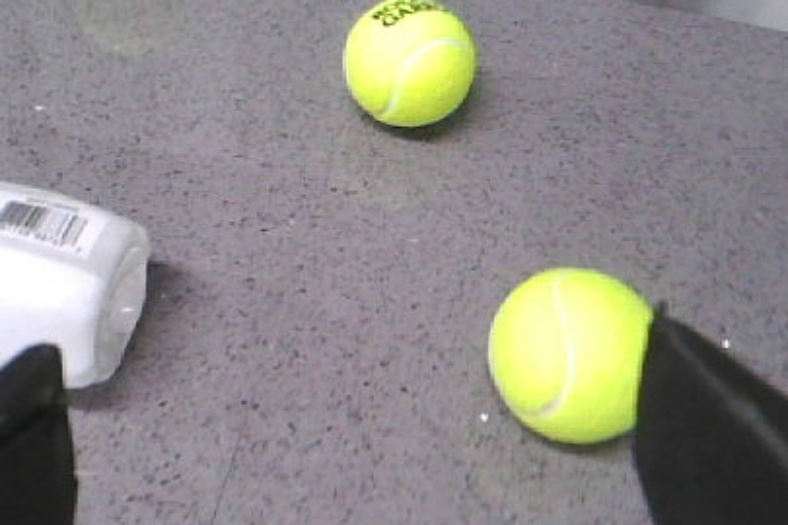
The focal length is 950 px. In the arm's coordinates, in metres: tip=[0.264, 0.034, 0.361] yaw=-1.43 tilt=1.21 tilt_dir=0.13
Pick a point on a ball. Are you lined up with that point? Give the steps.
Ball: at (569, 335)
Where the gripper would land if it went straight down: below the picture
Gap right in the picture ≈ 0.084 m
Gap up in the picture ≈ 0.149 m
Picture right, in the arm's axes = (cos(yaw), sin(yaw)) = (cos(-1.43), sin(-1.43)) = (0.140, -0.990)
Picture up, in the arm's axes = (-sin(yaw), cos(yaw)) = (0.990, 0.140)
Move = gap right × picture right + gap up × picture up = 0.084 × (0.140, -0.990) + 0.149 × (0.990, 0.140) = (0.159, -0.062) m
New position = tip + move = (0.264, 0.034) + (0.159, -0.062) = (0.423, -0.028) m
Distance to move = √(0.159² + (-0.062)²) = 0.171 m
Lined up (within 0.02 m)? 0.171 ≥ 0.02, so no
